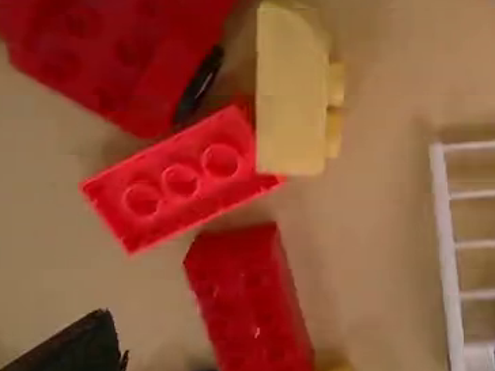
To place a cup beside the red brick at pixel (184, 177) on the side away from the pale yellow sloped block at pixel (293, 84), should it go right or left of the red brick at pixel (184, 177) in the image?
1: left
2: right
1
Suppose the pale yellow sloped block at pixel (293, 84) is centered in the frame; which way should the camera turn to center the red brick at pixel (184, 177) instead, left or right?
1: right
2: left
2
